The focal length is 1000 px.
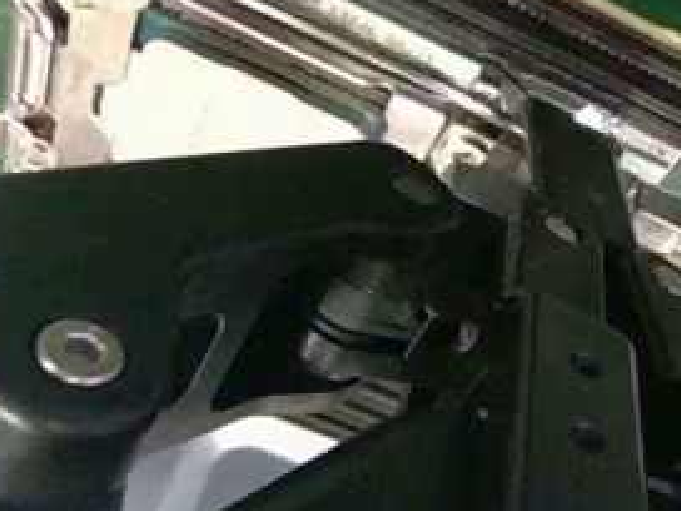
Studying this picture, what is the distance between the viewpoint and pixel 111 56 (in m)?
0.168

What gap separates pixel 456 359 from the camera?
10.9 cm

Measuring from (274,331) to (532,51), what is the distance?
6.2cm

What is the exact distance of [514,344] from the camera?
92 mm

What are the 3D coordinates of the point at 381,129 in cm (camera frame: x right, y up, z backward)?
(0.7, 2.1, -16.4)

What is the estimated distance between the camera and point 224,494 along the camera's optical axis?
24.7 centimetres

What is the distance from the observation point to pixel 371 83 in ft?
0.520

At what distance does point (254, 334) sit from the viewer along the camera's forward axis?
111 mm

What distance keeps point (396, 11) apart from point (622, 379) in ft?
0.254

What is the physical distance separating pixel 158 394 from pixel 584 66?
0.092 metres

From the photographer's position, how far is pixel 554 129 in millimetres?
144

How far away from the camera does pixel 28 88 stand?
0.181 meters

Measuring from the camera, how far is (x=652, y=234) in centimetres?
16.2

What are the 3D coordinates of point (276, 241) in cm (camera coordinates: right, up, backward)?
(-0.6, 0.1, -9.9)

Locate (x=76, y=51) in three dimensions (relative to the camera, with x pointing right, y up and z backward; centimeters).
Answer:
(-4.3, 3.4, -16.9)

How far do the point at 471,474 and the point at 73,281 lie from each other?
36 mm

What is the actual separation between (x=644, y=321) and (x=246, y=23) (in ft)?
0.258

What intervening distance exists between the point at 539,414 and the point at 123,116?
11.6cm

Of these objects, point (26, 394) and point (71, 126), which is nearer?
point (26, 394)
